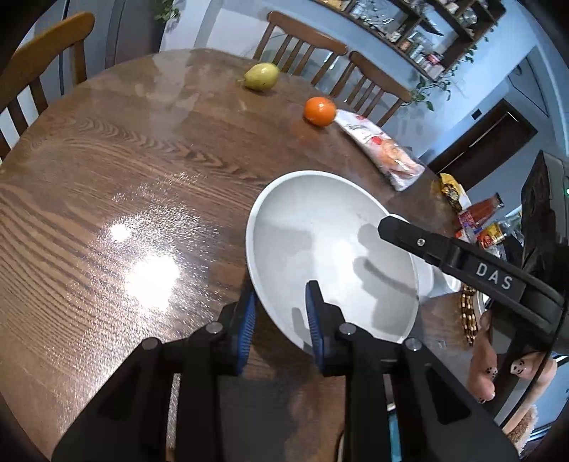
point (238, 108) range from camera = 29.6cm
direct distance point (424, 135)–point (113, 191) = 177.2cm
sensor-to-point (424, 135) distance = 127.2cm
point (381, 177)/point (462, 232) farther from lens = point (462, 232)
